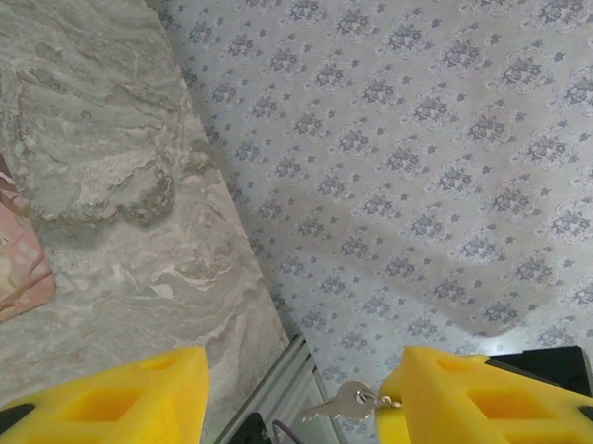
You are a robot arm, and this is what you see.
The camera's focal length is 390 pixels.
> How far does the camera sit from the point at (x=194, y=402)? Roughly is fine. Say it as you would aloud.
eight centimetres
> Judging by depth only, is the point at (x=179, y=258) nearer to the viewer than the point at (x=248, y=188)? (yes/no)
yes
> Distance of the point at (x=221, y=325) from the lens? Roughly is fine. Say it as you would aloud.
fifty-seven centimetres
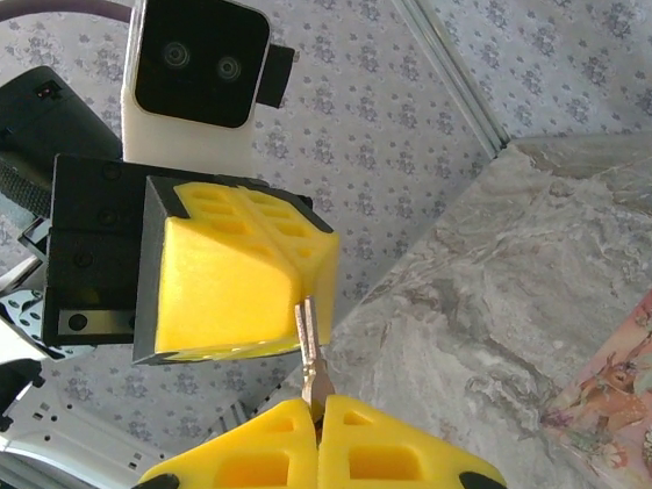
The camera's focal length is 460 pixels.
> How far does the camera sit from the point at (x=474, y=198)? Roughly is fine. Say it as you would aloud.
eighty-two centimetres
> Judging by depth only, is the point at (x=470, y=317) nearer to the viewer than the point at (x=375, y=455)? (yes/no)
no
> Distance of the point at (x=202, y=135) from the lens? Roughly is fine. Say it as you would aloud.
seventeen centimetres
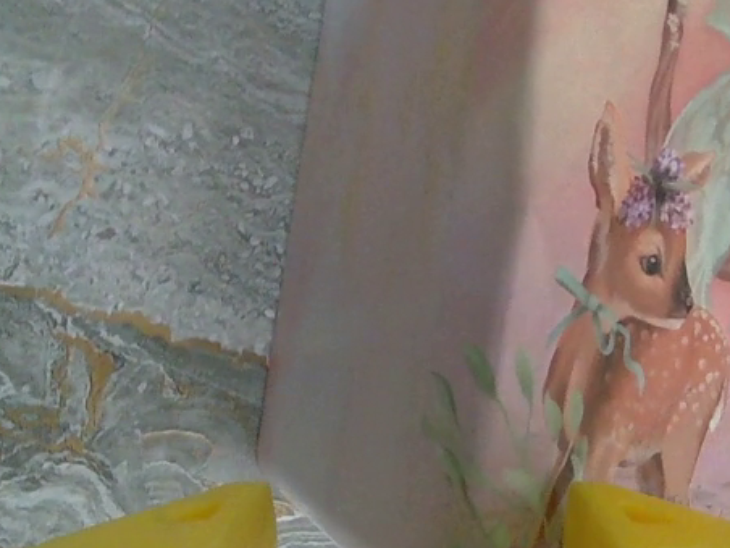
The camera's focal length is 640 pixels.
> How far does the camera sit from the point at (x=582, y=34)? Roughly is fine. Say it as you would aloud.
nine centimetres
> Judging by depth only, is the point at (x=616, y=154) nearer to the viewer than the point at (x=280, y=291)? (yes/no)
yes
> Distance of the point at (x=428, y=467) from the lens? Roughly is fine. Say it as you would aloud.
nine centimetres
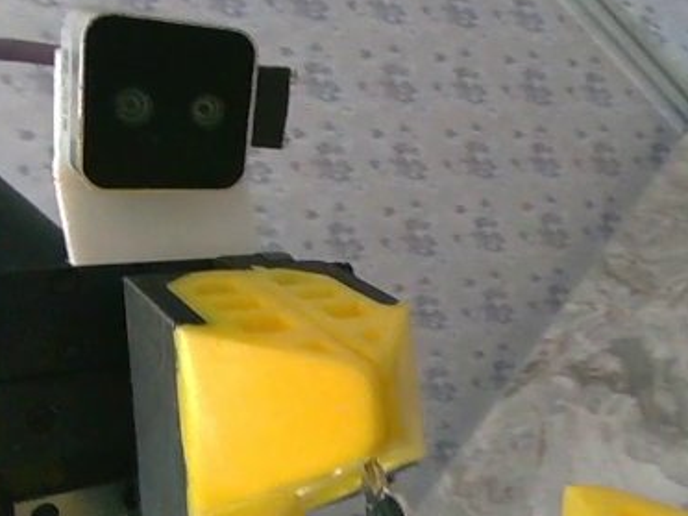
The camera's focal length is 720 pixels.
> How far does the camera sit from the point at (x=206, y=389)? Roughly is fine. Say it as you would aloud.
thirteen centimetres
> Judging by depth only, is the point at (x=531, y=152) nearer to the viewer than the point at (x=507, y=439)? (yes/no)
no
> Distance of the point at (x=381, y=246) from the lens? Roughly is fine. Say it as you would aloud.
eighty-one centimetres
